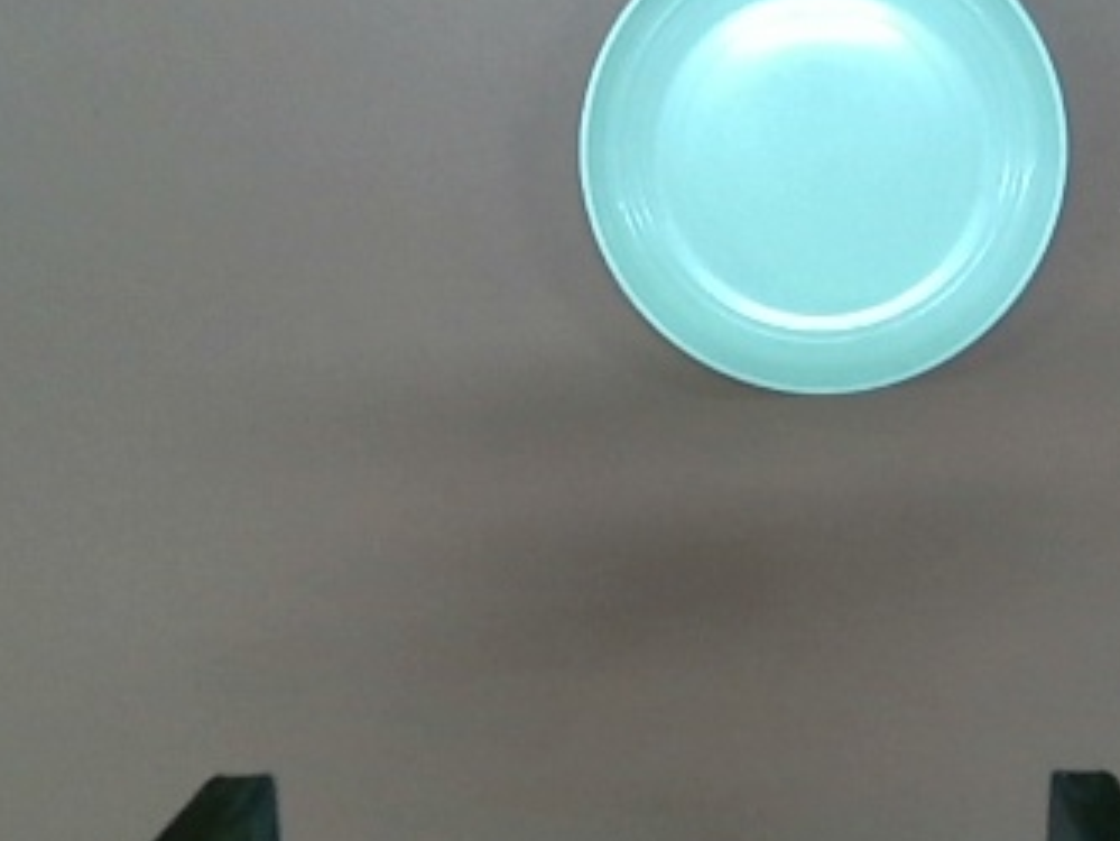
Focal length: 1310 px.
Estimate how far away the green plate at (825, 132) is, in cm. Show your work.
True size ≈ 19.6 cm
Edges: (580, 149), (1064, 149)
Apparent size = 1064 − 580 = 484 px
Distance = focal length × true size ÷ apparent size = 1310 × 19.6 ÷ 484 = 53.0 cm
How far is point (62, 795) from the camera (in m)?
0.594
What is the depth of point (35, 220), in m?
0.553
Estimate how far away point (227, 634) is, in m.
0.582
